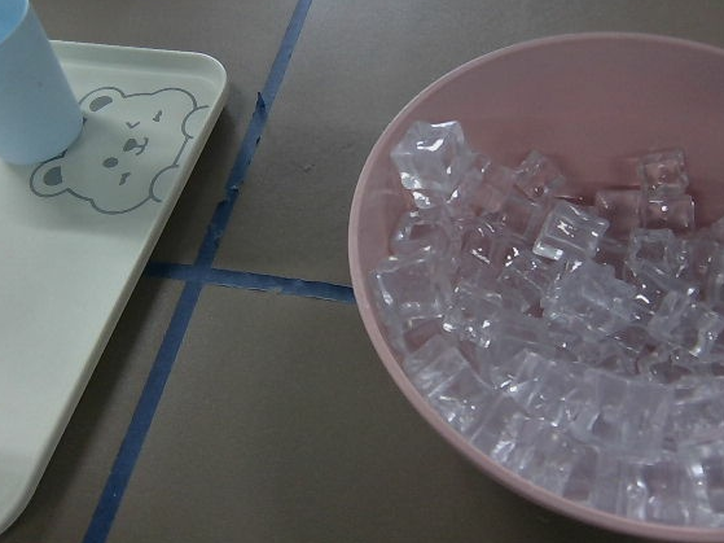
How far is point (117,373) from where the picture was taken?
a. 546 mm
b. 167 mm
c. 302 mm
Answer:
c.
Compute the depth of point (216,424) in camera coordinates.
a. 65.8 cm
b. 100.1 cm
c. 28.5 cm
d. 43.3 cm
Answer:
c.
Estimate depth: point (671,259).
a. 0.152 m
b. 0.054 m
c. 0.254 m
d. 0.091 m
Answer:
c.
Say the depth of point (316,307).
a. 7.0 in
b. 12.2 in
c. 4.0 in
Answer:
b.
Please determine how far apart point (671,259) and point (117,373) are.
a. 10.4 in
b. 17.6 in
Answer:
a.
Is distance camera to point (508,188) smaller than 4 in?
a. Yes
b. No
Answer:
b.
